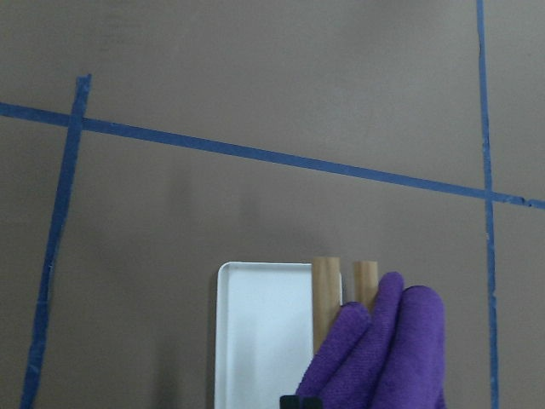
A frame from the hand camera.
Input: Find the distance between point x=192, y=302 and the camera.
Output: 31.4 cm.
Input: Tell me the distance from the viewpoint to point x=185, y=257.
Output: 31.8 cm.
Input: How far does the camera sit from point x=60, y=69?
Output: 31.3 cm.
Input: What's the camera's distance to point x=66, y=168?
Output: 30.3 cm.
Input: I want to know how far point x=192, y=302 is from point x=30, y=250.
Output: 12.4 cm.
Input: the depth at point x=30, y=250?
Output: 28.7 cm.
